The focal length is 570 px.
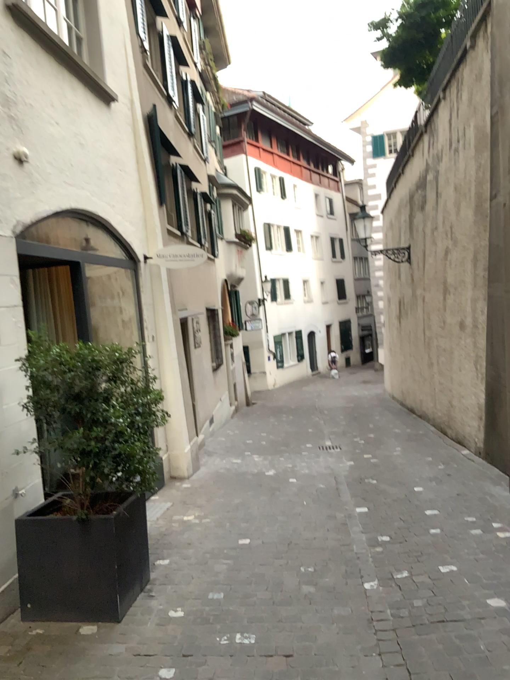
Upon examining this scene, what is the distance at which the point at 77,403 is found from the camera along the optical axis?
3.36m

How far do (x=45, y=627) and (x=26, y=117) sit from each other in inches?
132

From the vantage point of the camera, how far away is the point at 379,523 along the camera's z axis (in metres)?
4.64

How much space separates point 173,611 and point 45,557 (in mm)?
802

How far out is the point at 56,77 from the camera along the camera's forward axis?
4.72 m

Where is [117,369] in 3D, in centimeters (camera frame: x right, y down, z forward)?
(-88, 20, 360)

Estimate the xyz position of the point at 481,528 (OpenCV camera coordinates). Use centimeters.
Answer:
(170, 144, 430)

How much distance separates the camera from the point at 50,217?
4379 millimetres

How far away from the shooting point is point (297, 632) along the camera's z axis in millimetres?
3021

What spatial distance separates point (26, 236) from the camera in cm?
402

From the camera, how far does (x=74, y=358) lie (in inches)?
128

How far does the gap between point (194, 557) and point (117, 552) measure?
86cm

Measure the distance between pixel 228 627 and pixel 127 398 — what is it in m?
1.43

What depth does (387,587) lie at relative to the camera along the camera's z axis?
348cm

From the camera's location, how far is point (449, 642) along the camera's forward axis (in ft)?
9.14

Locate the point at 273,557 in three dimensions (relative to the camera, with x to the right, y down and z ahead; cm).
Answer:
(13, 157, 406)
